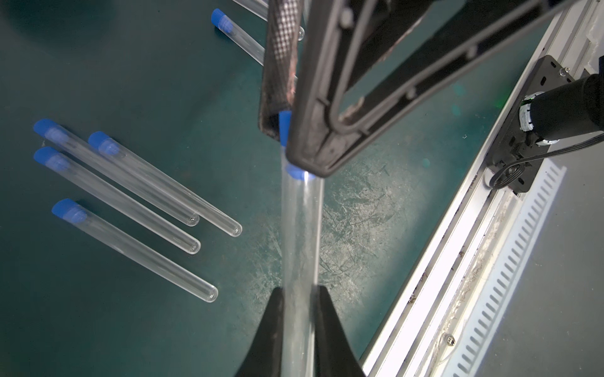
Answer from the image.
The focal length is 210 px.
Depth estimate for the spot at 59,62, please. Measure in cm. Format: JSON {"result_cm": 19.8}
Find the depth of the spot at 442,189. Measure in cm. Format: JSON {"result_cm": 27.0}
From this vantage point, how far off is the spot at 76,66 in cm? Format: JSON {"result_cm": 20.1}
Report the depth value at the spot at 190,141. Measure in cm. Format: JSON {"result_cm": 21.5}
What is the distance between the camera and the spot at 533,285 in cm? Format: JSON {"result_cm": 28.3}
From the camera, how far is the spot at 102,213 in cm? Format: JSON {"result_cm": 19.4}
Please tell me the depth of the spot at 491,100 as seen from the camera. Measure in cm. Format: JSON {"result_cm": 29.7}
